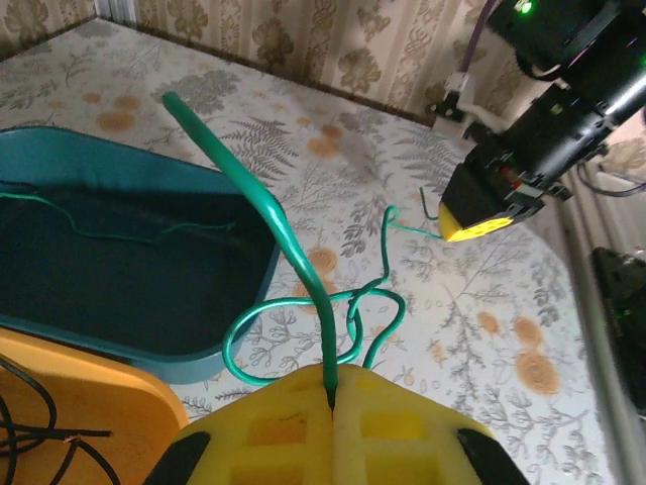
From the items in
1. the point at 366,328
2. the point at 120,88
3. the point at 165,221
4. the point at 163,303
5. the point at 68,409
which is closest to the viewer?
the point at 68,409

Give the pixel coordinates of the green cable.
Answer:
(274, 216)

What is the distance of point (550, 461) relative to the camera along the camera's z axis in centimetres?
28.8

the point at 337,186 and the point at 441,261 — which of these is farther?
the point at 337,186

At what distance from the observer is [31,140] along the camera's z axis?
310 mm

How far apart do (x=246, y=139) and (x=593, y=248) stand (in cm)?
43.3

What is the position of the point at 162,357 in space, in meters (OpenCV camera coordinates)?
(-0.090, 0.062, 0.214)

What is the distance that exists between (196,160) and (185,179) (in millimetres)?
105

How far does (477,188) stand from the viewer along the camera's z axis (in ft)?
1.059

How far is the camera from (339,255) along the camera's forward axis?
37.7 cm

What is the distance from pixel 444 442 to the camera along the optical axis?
0.197 ft

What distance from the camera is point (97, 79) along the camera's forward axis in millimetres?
482

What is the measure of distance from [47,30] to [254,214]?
1.520 ft

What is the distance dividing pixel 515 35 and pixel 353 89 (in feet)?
1.243

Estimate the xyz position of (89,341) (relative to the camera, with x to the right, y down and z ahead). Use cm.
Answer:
(-13.0, 5.3, 21.3)

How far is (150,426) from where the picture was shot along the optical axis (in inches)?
9.37

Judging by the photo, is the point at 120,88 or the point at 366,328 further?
the point at 120,88

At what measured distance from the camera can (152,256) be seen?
0.329m
